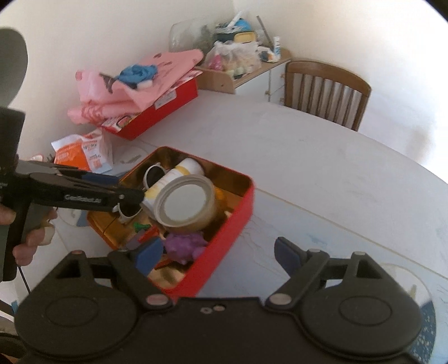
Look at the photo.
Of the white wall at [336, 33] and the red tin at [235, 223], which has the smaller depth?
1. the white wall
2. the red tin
2.
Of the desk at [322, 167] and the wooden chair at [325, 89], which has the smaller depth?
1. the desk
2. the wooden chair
1.
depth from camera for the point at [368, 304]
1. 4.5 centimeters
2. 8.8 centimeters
1.
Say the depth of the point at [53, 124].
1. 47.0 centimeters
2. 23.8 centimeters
1.
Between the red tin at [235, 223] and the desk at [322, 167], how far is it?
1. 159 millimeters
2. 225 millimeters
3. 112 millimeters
2.
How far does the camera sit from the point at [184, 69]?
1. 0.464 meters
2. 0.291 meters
1.
